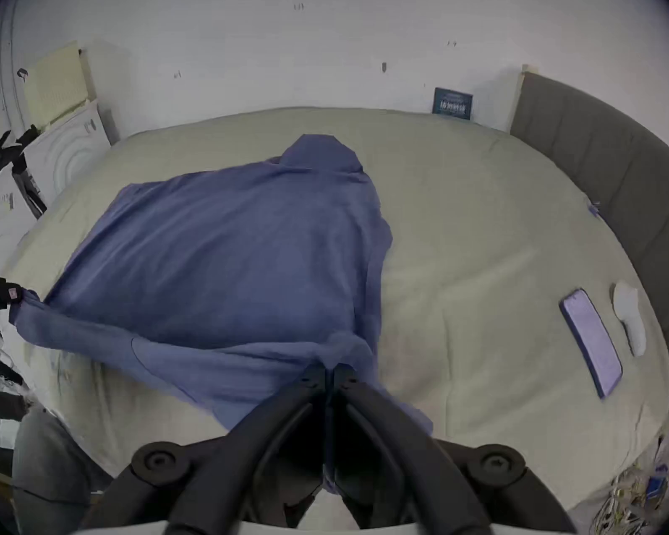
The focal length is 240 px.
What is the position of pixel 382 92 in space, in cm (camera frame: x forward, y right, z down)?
(80.0, 20.1, -72.4)

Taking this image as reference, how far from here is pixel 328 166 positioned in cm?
39.6

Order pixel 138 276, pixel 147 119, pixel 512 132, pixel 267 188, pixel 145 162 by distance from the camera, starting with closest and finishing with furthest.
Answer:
pixel 138 276, pixel 267 188, pixel 145 162, pixel 512 132, pixel 147 119

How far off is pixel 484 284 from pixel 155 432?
1.359ft

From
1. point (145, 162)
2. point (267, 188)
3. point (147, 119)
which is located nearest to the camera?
point (267, 188)

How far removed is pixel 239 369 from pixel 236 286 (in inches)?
4.78

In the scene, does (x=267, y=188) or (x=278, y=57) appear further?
(x=278, y=57)

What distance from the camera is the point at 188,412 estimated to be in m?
0.18

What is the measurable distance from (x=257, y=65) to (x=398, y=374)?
116.1 centimetres

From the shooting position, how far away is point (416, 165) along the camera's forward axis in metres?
0.45

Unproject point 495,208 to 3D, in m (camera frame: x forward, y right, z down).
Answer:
(0.356, 0.289, -0.104)

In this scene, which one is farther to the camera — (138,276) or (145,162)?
(145,162)

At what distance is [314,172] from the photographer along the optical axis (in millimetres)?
387

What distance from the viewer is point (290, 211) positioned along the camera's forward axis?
0.33 metres

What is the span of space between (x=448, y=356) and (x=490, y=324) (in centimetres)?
7.1

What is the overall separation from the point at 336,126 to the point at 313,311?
615 millimetres

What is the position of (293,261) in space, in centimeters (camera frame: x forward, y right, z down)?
(27.5, -4.8, -0.7)

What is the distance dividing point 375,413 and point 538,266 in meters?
0.36

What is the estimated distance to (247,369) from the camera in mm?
151

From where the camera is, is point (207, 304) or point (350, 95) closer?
point (207, 304)

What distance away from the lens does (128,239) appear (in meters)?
0.30

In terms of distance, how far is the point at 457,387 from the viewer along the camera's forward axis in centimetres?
19.3

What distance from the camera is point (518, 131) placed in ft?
2.18
